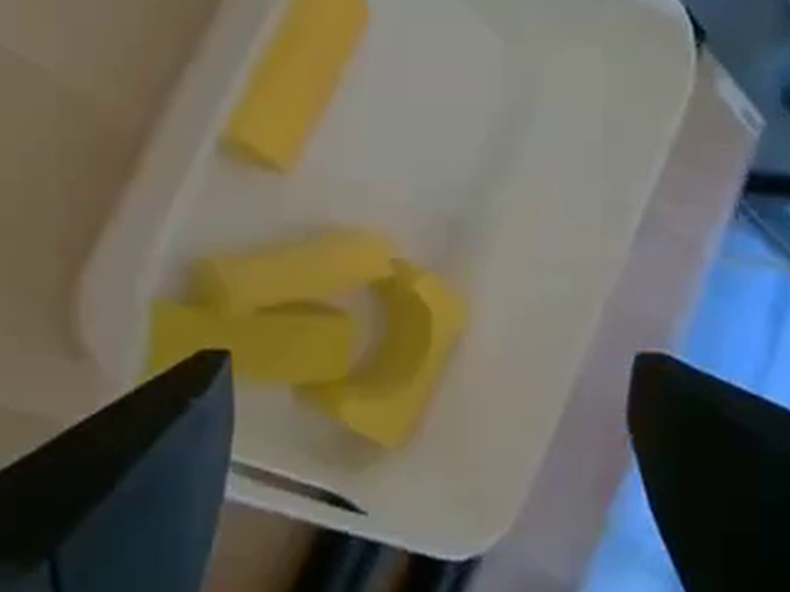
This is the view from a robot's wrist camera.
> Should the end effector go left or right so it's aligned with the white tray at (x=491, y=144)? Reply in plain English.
The lateral correction needed for the white tray at (x=491, y=144) is to the right.
